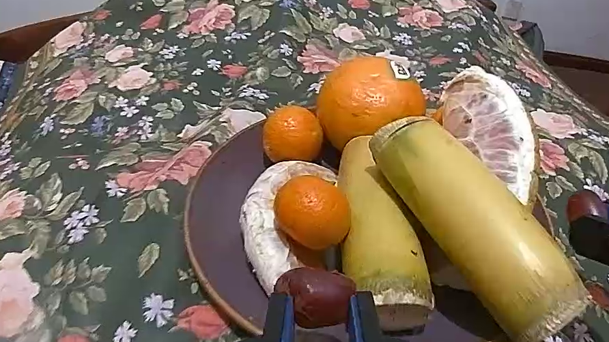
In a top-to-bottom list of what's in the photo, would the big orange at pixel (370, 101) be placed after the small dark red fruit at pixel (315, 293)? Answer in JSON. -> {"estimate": "no"}
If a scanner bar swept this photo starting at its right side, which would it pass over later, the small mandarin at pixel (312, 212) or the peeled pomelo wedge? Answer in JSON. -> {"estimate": "the small mandarin"}
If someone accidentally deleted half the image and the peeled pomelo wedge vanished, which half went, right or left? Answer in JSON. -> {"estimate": "right"}
